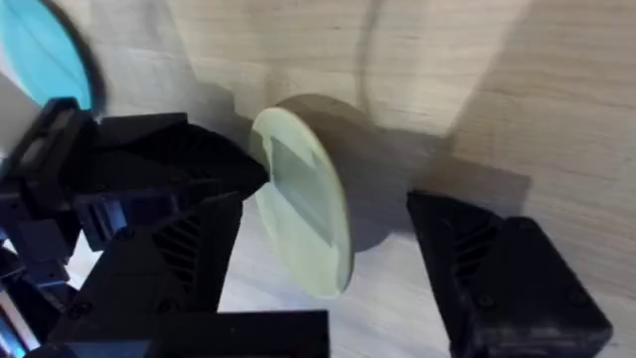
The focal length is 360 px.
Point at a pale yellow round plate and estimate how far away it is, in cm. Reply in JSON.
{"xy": [301, 202], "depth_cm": 21.9}
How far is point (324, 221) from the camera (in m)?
0.199
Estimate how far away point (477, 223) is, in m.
0.151
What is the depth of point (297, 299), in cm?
30.7
